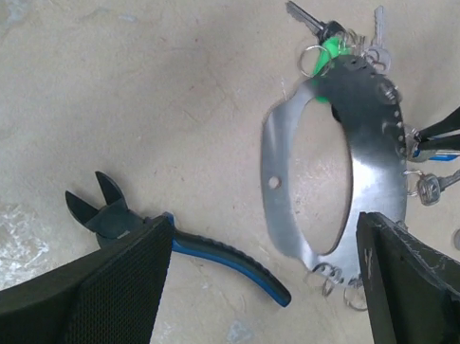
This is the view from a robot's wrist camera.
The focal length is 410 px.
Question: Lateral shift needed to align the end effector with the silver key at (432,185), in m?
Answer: 0.126 right

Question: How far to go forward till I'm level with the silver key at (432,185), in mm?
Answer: 126

